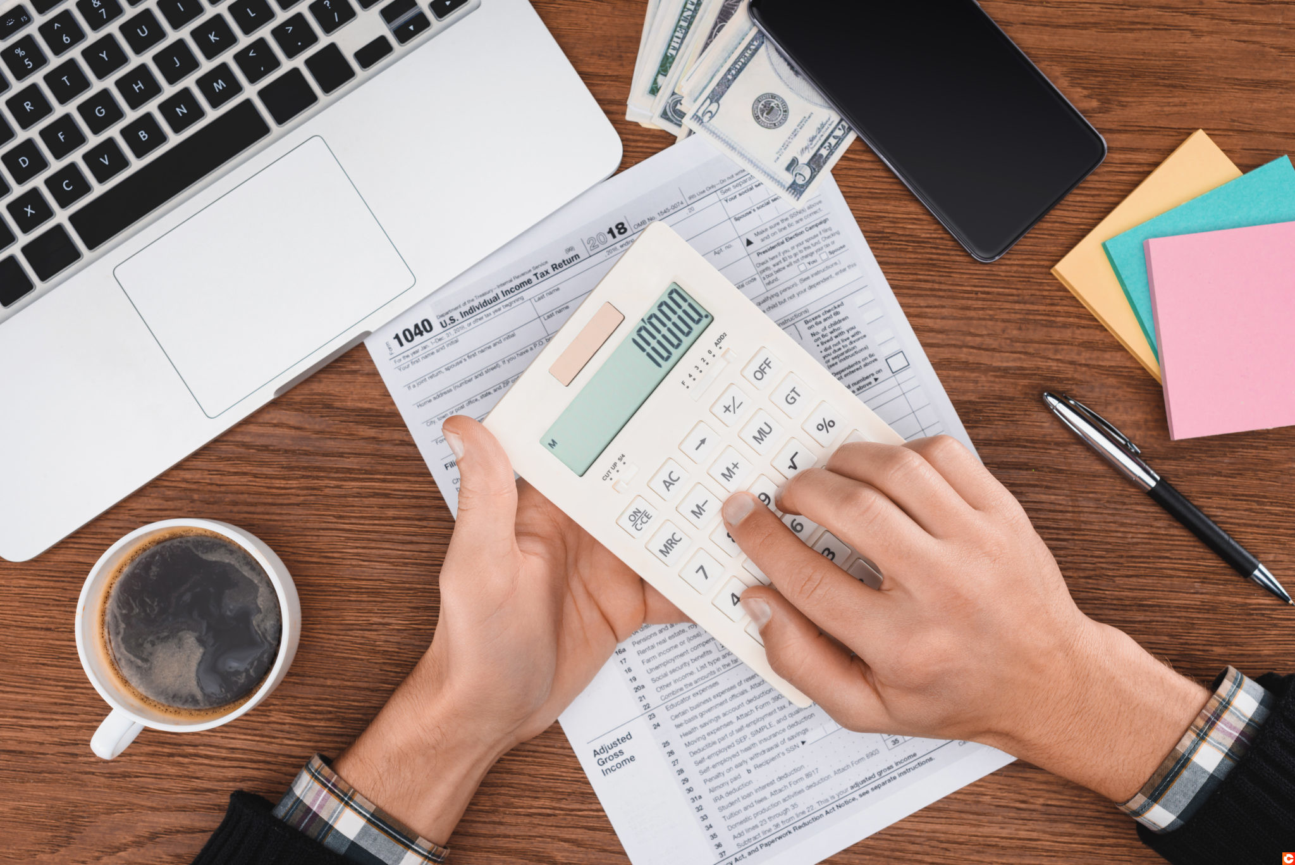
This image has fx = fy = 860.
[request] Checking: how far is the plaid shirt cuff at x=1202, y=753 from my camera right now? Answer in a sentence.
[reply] I'd say 0.341 meters.
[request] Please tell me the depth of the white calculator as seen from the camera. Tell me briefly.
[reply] Somewhere near 0.323 meters.
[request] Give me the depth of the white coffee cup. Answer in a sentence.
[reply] Its depth is about 0.331 meters.
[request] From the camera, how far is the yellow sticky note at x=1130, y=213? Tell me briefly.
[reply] 0.363 meters or so.
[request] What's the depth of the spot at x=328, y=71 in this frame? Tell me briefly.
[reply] Somewhere near 0.336 meters.
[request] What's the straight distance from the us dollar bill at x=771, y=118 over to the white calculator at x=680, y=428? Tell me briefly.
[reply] About 0.142 meters, straight-line.
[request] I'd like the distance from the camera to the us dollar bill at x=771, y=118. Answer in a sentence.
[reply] It's roughly 0.363 meters from the lens.
